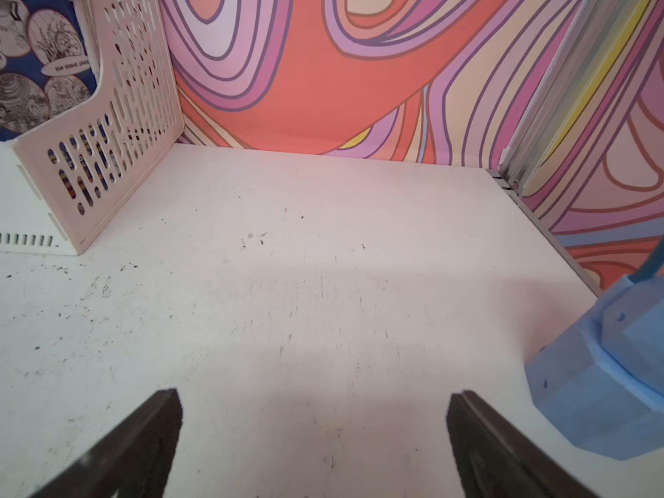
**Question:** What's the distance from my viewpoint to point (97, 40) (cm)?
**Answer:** I'd say 23.1 centimetres.

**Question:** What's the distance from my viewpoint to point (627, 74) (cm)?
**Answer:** I'd say 31.5 centimetres.

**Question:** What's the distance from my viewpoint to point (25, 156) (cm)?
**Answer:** I'd say 17.5 centimetres.

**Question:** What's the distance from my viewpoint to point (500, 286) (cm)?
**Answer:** I'd say 26.3 centimetres.

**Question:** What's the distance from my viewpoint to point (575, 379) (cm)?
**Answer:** I'd say 15.3 centimetres.

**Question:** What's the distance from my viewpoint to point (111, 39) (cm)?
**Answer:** I'd say 24.5 centimetres.

